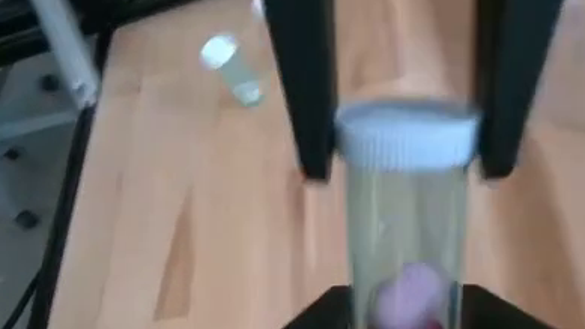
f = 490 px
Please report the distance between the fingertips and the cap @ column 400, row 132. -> ~44 mm
